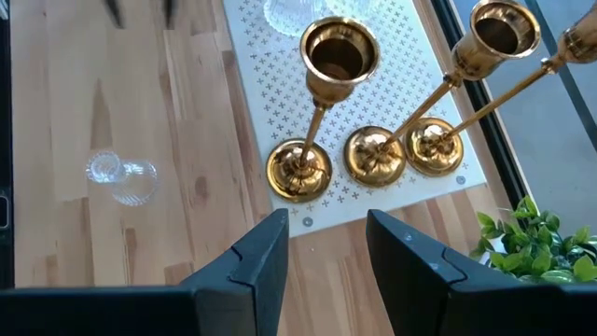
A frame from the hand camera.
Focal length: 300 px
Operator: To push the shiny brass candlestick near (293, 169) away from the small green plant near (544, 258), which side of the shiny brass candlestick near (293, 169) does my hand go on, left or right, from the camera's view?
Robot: right
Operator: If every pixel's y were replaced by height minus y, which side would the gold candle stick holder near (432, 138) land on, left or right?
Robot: right
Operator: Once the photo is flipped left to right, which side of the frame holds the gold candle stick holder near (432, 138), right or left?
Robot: left
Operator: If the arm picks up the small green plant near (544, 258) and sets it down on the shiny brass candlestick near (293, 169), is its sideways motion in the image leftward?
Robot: yes
